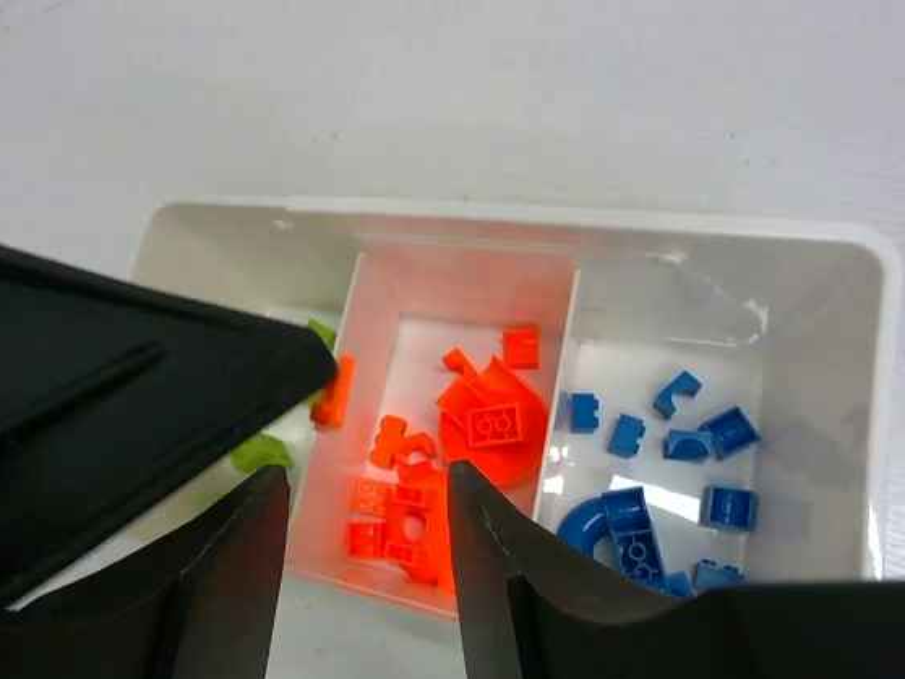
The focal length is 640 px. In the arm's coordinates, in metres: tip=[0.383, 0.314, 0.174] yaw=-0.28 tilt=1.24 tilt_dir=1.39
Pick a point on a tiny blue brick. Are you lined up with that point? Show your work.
Tiny blue brick: at (704, 576)
Where the gripper would land, going straight down: (475, 547)
Error right in the image ≈ 0.089 m
Error up in the image ≈ -0.016 m
Image right, in the arm's axes = (cos(yaw), sin(yaw)) = (cos(-0.28), sin(-0.28)) = (0.961, -0.276)
Image up, in the arm's axes = (-sin(yaw), cos(yaw)) = (0.276, 0.961)
Move = error right * image right + error up * image up = 0.089 * (0.961, -0.276) + (-0.016) * (0.276, 0.961) = (0.081, -0.040) m
New position = tip + move = (0.383, 0.314) + (0.081, -0.040) = (0.464, 0.274) m
Length of the move = sqrt(0.081^2 + (-0.040)^2) = 0.090 m
Lined up (within 0.02 m)? 0.090 >= 0.02, so no
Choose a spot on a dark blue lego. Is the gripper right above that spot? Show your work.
Dark blue lego: at (727, 509)
Where the gripper would land, going straight down: (475, 547)
Error right in the image ≈ 0.101 m
Error up in the image ≈ 0.008 m
Image right, in the arm's axes = (cos(yaw), sin(yaw)) = (cos(-0.28), sin(-0.28)) = (0.961, -0.276)
Image up, in the arm's axes = (-sin(yaw), cos(yaw)) = (0.276, 0.961)
Move = error right * image right + error up * image up = 0.101 * (0.961, -0.276) + 0.008 * (0.276, 0.961) = (0.099, -0.020) m
New position = tip + move = (0.383, 0.314) + (0.099, -0.020) = (0.482, 0.294) m
Length of the move = sqrt(0.099^2 + (-0.020)^2) = 0.101 m
Lined up (within 0.02 m)? 0.101 >= 0.02, so no
